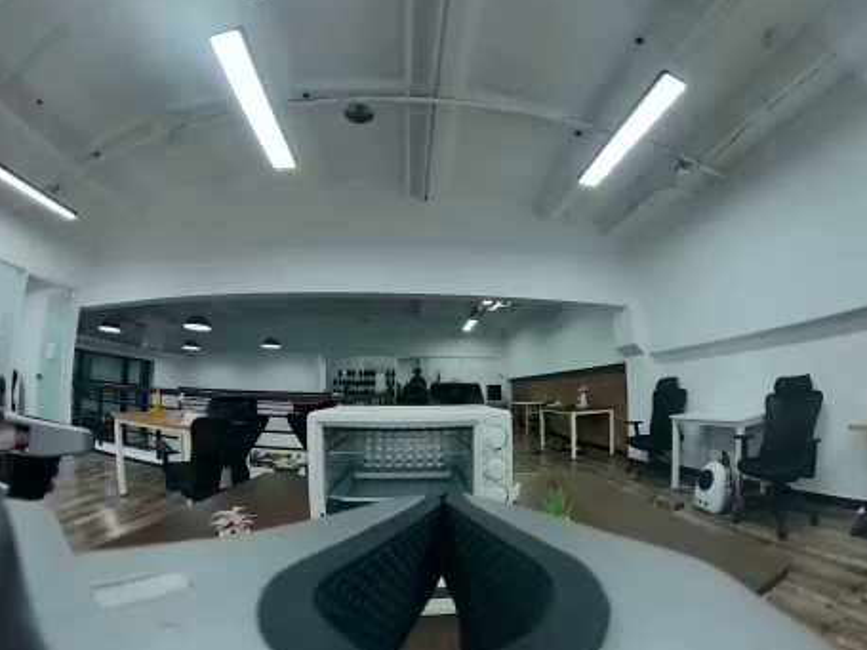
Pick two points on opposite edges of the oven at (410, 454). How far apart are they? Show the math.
Physical size ≈ 41.7 cm
Edges: (307, 463), (511, 447)
Size in pixels = √((511 - 307)² + (463 - 447)²) = 205 px
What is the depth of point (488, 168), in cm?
283.6
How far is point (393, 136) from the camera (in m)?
2.396
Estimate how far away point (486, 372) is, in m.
4.991
